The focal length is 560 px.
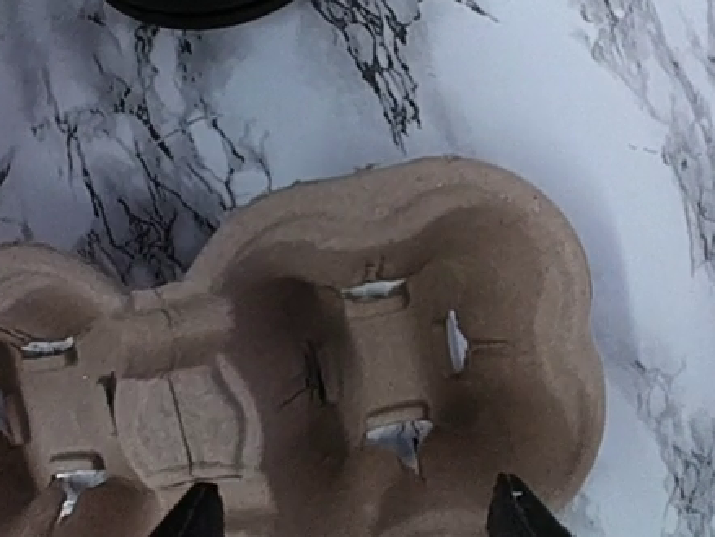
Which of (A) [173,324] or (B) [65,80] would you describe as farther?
(B) [65,80]

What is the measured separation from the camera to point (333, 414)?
156 millimetres

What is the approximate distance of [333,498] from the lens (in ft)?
0.45

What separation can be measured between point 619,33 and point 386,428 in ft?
0.54

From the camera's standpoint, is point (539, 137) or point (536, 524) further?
point (539, 137)

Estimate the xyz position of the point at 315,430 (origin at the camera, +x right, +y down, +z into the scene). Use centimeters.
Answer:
(-1.1, 4.4, 14.7)

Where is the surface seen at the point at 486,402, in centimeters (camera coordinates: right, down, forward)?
(3.5, 3.7, 14.8)

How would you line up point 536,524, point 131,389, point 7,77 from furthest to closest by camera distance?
point 7,77 > point 131,389 > point 536,524

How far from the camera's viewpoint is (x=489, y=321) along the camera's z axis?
143 mm

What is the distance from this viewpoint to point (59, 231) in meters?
0.17

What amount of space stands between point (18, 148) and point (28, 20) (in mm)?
48

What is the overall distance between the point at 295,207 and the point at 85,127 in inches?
3.82

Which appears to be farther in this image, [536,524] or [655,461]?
[655,461]

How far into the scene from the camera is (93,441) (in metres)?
0.17

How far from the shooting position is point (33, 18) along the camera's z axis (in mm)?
164

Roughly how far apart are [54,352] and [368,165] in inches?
4.73

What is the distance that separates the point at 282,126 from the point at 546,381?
10.9 centimetres

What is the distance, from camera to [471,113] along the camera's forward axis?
17.8 centimetres

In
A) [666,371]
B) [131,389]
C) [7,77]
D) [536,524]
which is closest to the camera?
[536,524]

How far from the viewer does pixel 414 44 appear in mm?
176

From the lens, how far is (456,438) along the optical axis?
0.15 m

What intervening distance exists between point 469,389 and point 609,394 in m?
0.07

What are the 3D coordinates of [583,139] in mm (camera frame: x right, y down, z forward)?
(79, -44, 181)
